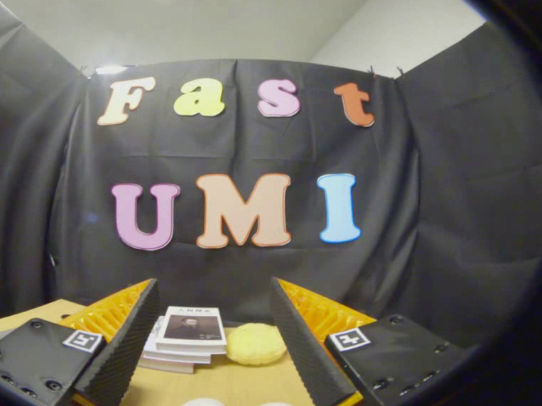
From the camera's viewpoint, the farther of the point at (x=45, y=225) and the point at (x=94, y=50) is the point at (x=94, y=50).
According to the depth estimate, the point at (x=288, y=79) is 1.039 metres from the camera.
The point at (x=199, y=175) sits 0.902 metres from the camera.
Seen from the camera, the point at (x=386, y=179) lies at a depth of 0.987 metres.
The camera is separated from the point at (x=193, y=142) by 0.920 metres.
